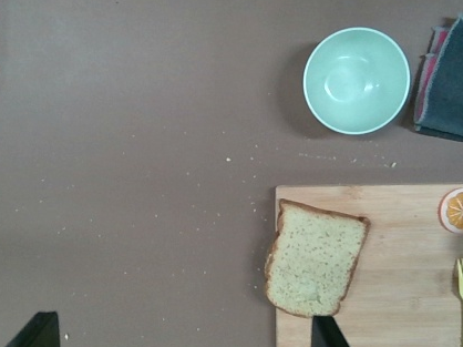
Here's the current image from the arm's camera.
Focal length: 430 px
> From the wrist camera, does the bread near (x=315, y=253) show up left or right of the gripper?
right
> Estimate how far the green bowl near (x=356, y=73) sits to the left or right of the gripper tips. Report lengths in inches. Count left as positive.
-7.2
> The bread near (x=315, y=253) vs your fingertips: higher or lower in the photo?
higher
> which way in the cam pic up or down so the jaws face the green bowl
up
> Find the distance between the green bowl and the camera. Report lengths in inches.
20.4
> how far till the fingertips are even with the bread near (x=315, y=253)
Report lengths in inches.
14.2
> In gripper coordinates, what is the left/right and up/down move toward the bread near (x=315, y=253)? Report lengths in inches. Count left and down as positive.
[-5.3, 3.4]
